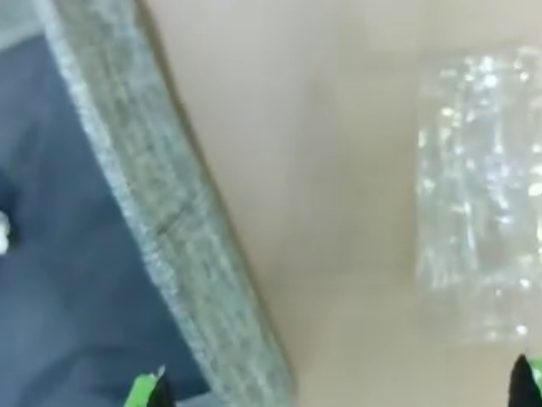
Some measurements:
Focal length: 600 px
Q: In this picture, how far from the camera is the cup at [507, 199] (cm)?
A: around 27.8 centimeters
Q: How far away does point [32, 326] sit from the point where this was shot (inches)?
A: around 12.3 inches
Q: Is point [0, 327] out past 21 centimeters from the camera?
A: yes
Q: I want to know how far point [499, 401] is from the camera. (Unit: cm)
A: around 32.2 centimeters
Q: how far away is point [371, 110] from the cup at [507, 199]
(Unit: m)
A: around 0.079 meters
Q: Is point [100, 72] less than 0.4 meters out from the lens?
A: yes
